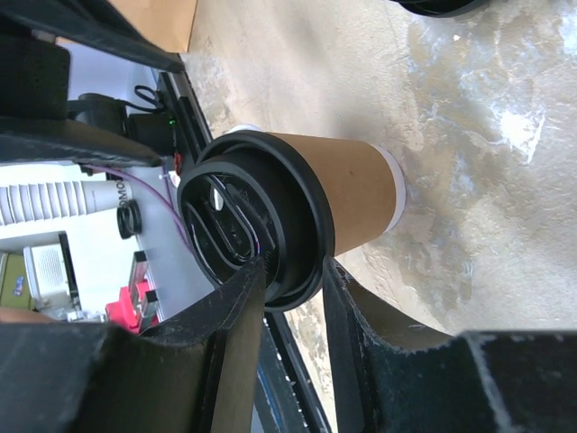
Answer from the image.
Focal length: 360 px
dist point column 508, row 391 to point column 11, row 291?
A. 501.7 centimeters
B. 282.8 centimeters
B
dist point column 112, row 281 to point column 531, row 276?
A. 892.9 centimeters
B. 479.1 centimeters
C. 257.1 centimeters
C
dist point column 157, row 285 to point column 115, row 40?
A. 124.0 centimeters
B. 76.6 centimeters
B
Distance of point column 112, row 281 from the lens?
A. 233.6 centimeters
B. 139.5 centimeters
A
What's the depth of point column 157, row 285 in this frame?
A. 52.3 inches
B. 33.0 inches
B
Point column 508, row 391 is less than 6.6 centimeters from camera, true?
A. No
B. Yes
B
